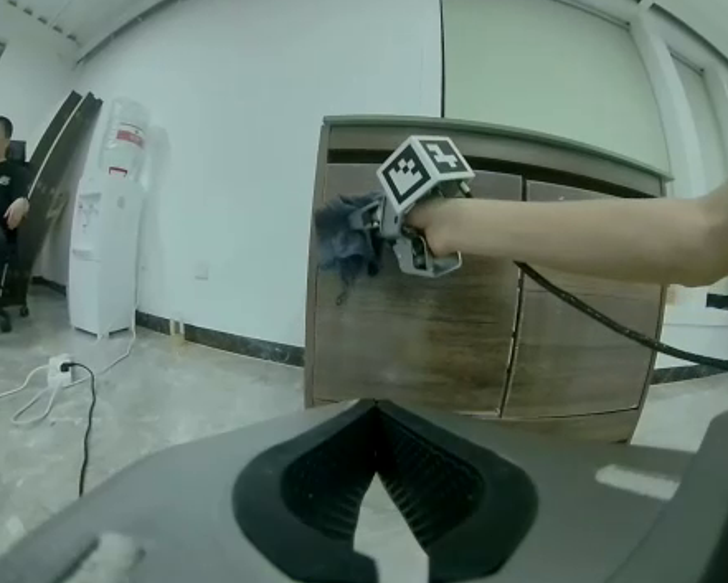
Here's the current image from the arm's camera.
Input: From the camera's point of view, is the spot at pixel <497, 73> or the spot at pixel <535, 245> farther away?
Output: the spot at pixel <497, 73>
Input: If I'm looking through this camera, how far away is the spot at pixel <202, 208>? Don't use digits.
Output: one thousand sixty-one millimetres
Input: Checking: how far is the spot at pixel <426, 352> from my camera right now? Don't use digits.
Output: four hundred twenty-six millimetres
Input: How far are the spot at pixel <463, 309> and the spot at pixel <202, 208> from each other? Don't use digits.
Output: one thousand two hundred forty-two millimetres
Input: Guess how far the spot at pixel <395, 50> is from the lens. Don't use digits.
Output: eight hundred sixty-three millimetres
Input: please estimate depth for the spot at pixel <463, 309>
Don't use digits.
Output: four hundred eleven millimetres
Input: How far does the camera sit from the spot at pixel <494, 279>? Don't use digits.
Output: three hundred ninety-nine millimetres
